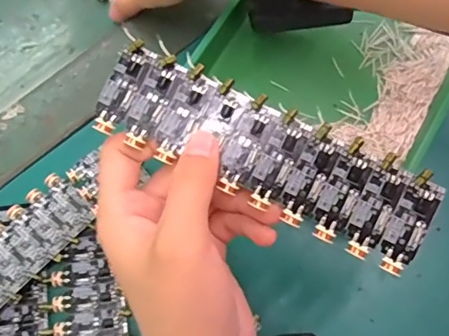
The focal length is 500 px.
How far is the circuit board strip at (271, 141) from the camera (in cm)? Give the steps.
Opposite edges: (108, 78), (426, 233)
True size ≈ 15.7 cm
Size in the image = √((426 − 108)² + (233 − 78)²) = 354 px
Depth = focal length × true size ÷ size in the image = 500 × 15.7 ÷ 354 = 22.2 cm
